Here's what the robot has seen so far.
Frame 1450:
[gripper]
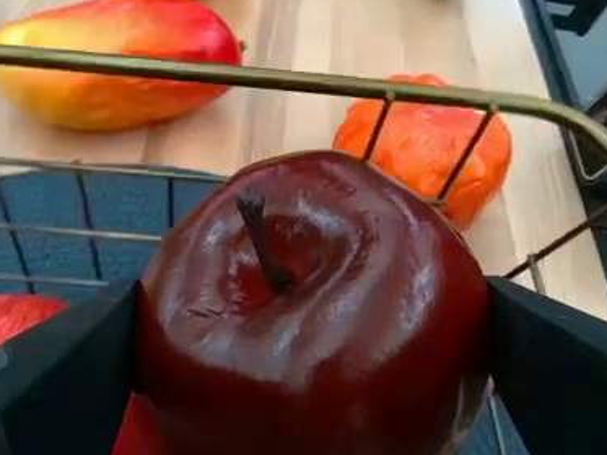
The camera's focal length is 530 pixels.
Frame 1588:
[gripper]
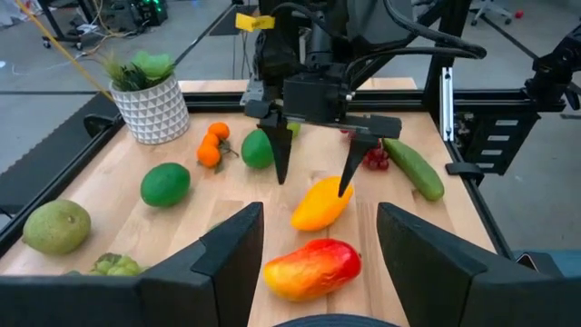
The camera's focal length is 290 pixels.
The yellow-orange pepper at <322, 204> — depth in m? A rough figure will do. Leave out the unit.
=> 0.42
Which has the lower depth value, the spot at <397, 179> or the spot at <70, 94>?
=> spot at <397, 179>
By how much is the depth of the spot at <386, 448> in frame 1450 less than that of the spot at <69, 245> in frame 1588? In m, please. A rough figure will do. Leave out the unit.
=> 0.33
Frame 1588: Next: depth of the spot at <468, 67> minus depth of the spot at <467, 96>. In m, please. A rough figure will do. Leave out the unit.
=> 2.13
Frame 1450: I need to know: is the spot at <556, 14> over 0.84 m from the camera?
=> no
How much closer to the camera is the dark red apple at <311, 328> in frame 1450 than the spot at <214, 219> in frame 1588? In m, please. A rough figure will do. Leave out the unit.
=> 0.39
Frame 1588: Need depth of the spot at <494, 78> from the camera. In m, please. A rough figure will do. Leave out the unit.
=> 2.62
